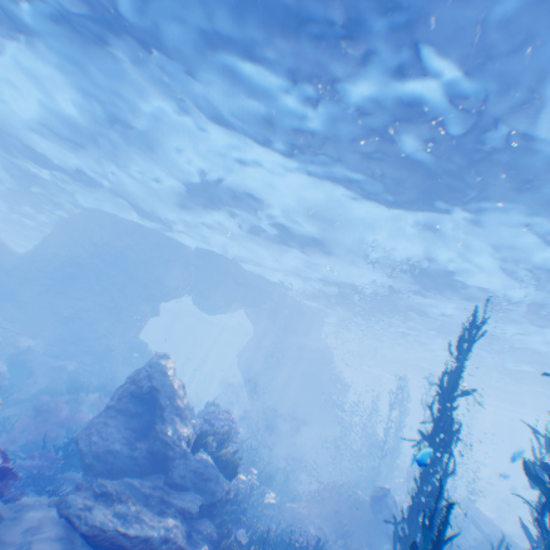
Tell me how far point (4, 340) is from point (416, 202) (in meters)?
22.3

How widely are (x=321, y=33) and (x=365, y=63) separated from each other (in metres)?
1.28

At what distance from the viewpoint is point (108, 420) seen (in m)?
10.4

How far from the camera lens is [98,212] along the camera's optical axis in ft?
88.3

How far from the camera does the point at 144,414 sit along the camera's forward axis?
10.6m

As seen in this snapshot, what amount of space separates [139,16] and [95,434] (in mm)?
10985

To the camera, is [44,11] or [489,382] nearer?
[44,11]

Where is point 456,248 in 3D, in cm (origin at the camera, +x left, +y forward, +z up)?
(-759, 1784, 102)

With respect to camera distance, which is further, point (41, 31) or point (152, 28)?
point (41, 31)

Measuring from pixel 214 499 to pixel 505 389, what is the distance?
1763 inches

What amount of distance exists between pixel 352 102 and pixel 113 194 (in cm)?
1682

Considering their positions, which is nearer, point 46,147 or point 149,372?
point 149,372

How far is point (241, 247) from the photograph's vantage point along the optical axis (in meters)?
25.9

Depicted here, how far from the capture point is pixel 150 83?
13.2m

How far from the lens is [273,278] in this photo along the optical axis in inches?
1205

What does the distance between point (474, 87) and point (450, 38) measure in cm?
148

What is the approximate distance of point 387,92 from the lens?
1097 cm

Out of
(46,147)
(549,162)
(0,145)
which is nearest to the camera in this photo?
(549,162)

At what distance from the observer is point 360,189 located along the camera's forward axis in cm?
1563

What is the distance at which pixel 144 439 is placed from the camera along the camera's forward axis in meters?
9.95

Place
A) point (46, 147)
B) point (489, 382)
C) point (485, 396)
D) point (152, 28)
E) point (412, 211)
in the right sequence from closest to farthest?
point (152, 28)
point (412, 211)
point (46, 147)
point (489, 382)
point (485, 396)

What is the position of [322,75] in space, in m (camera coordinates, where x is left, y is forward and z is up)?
(-1.17, 11.03, 5.11)

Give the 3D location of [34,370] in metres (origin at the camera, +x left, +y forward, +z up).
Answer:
(12.99, 20.22, -5.14)
